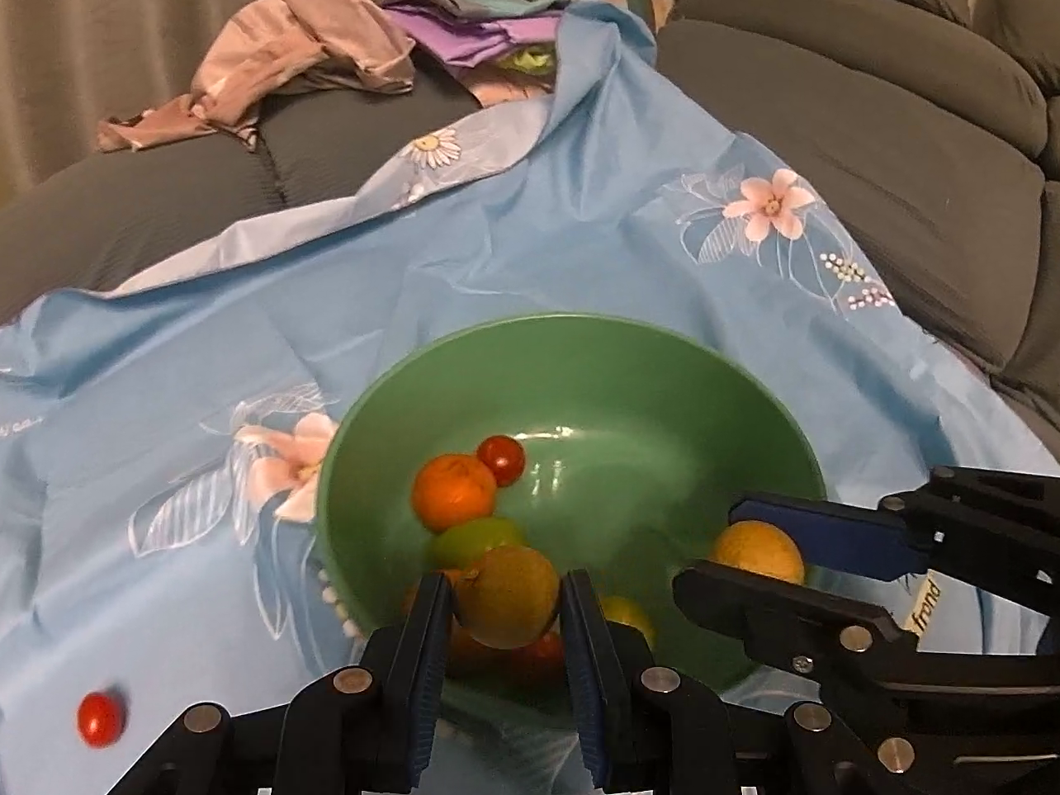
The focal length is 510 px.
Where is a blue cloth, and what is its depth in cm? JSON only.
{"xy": [147, 470], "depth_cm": 28.1}
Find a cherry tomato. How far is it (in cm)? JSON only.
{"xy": [500, 451], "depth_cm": 27.0}
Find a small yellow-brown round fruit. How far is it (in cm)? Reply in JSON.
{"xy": [748, 545], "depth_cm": 11.5}
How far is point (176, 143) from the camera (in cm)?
37.8
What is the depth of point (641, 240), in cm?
50.8
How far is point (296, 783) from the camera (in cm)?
5.3
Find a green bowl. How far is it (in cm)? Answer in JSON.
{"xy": [642, 433], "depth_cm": 28.3}
